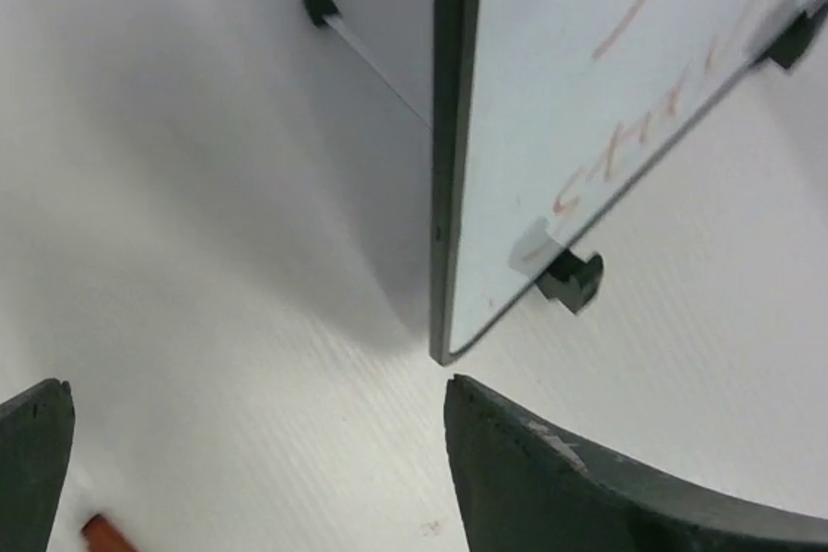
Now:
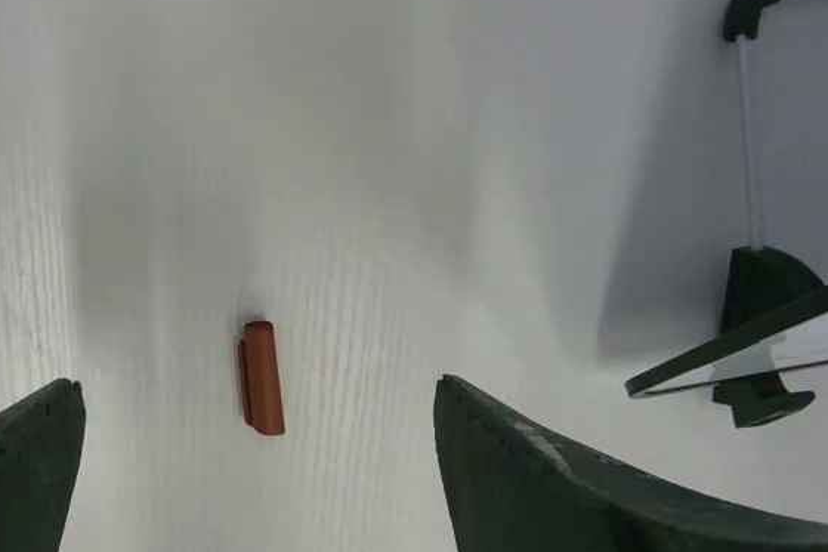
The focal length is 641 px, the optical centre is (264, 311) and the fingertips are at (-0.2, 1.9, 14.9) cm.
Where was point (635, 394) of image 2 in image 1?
[443, 363]
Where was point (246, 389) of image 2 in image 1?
out of view
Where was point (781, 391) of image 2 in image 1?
[576, 266]
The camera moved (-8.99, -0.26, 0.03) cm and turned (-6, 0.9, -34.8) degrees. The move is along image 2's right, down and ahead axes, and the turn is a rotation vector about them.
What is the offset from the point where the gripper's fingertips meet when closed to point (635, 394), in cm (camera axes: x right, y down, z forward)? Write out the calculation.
Match in image 1: (443, 363)
Lens distortion: small
With the camera's turn undone = (443, 363) rotated by (6, -0.9, 34.8) degrees = (390, 388)
Disparity in x = 390 - 635 = -245 px
Pixels from centre = 390 - 264 = 126 px
Depth = (focal length × move right - pixels from centre × move ahead) / disparity = (641 × (-8.99) - 126 × 0.03) / (-245) = (-5762.59 - 3.78) / (-245) = -5766.37 / (-245) = 23.5 cm
Right of the camera = (x - centre x) × depth / focal length = (635 - 264) × 23.5 / 641 = 13.6 cm
Down from the camera = (y - centre y) × depth / focal length = (394 - 311) × 23.5 / 641 = 3.0 cm
Offset = (right, down, depth) - fingertips = (13.6, 3.0, 23.5) - (-0.2, 1.9, 14.9) = (13.8, 1.1, 8.6) cm
Between the fingers? no
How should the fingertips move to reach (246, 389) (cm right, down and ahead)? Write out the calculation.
Match in image 1: out of view, so can't triangulate
Estimated depth ≈ 23.8 cm
Right of the camera = (x - centre x) × depth / focal length = (246 - 264) × 23.8 / 641 = -0.7 cm
Down from the camera = (y - centre y) × depth / focal length = (389 - 311) × 23.8 / 641 = 2.9 cm
Offset = (right, down, depth) - fingertips = (-0.7, 2.9, 23.8) - (-0.2, 1.9, 14.9) = (-0.5, 1.0, 8.9) cm
Between the fingers? no
